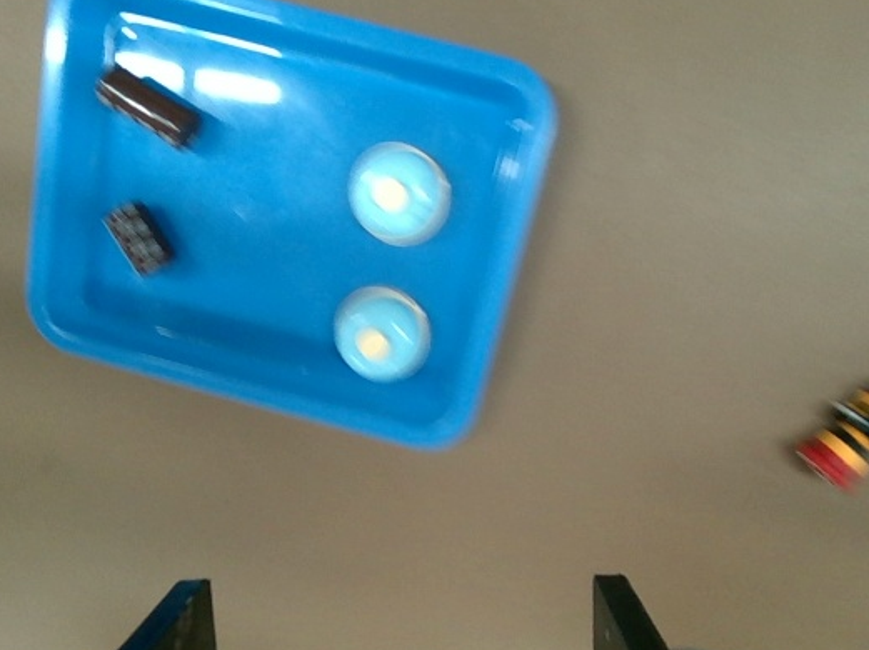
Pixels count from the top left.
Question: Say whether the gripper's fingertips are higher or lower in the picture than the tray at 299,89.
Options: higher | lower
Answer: lower

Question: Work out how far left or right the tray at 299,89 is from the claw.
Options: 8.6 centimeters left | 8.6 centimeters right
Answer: 8.6 centimeters left

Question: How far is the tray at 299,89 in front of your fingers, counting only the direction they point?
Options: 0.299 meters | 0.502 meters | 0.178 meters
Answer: 0.299 meters

